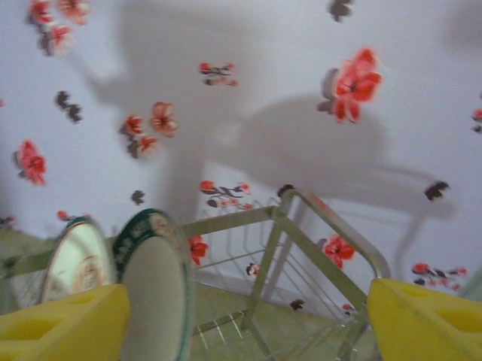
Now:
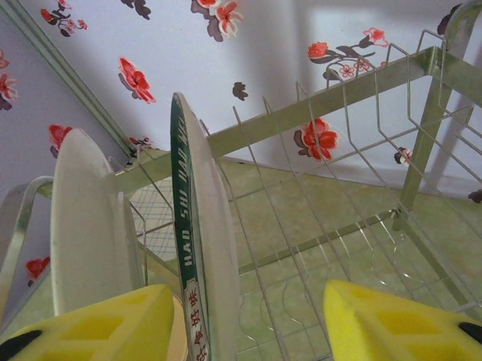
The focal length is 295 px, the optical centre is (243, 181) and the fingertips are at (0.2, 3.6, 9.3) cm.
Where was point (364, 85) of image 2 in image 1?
[238, 219]
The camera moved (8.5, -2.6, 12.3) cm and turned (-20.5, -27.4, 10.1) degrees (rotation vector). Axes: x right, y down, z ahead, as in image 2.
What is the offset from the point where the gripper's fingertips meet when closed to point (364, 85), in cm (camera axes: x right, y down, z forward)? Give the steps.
Same point in image 1: (238, 219)
Lens distortion: small
Without the rotation = (238, 219) rotated by (20.5, 27.4, -10.1) degrees = (390, 95)
Shift in x = 390 - 364 = 26 px
Pixels from centre = 390 - 243 = 147 px
Depth = (focal length * move right - pixels from centre * move ahead) / shift = (295 * 8.5 - 147 * 12.3) / 26 = (2507.5 - 1808.1) / 26 = 699.4 / 26 = 26.9 cm
Right of the camera ~ 11.2 cm
Down from the camera ~ -8.8 cm
From the fingertips = (right, down, depth) - fingertips = (11.2, -8.8, 26.9) - (0.2, 3.6, 9.3) = (11.0, -12.4, 17.6) cm
Between the fingers? no
